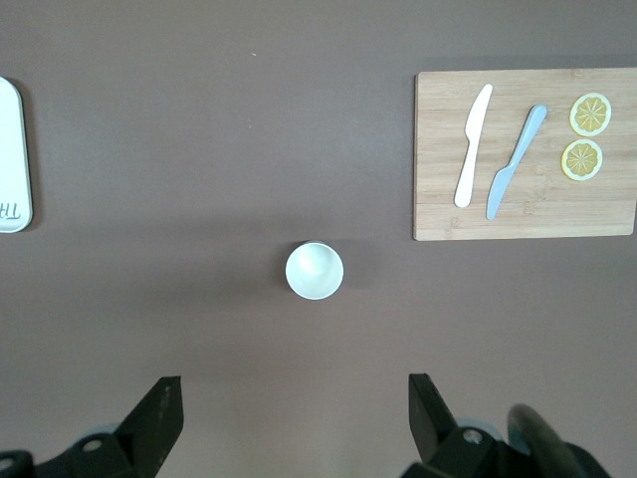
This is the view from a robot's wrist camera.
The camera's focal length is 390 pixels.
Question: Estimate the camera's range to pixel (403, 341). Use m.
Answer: 0.611

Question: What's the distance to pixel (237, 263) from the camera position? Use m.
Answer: 0.587

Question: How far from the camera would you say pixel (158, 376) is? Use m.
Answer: 0.615

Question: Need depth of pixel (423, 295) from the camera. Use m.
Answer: 0.599

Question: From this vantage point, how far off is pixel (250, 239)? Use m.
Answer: 0.581

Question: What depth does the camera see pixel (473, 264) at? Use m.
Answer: 0.591

